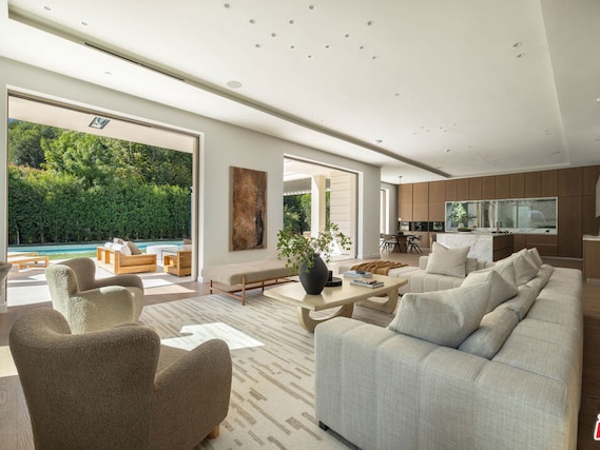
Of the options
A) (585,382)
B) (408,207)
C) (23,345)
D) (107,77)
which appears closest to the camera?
(23,345)

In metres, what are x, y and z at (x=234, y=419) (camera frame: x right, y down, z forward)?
(-0.39, 1.16, 1.81)

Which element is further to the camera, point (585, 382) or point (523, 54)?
point (523, 54)

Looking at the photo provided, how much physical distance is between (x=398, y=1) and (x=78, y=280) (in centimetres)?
405

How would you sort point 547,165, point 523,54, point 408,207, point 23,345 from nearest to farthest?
point 23,345
point 523,54
point 547,165
point 408,207

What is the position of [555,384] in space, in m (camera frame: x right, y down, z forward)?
(0.93, 0.58, 1.07)

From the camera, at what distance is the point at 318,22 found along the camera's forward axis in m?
3.05

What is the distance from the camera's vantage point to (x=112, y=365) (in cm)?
102

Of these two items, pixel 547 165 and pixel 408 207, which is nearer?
pixel 547 165

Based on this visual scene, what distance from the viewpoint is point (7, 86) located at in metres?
3.87

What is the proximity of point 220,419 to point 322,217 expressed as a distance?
32.9 ft

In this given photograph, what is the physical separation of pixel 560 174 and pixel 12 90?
44.9ft

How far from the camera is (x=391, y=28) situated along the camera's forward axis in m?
3.12

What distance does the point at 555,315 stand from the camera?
185 centimetres

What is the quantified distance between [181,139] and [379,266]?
15.9ft

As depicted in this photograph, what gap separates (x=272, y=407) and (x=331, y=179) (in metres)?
9.56

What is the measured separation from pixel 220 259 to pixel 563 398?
5.62m

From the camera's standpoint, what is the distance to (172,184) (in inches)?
542

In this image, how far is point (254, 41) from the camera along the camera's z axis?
3402mm

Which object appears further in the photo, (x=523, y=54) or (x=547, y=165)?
(x=547, y=165)

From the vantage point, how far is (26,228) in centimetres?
1005

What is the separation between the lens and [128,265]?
6.75m

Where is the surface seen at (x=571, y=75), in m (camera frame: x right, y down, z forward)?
(3.37, -1.86, 3.67)
